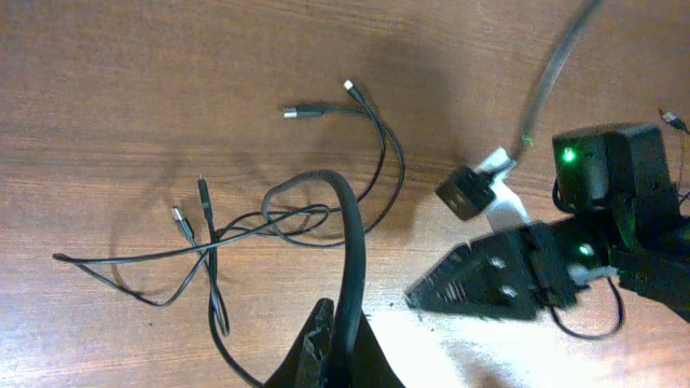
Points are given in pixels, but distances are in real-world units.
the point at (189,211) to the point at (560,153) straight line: 33 cm
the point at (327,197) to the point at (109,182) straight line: 20 cm
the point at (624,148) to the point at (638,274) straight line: 9 cm
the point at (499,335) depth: 44 cm
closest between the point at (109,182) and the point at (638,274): The point at (638,274)
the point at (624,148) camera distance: 25 cm
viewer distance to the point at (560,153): 29 cm
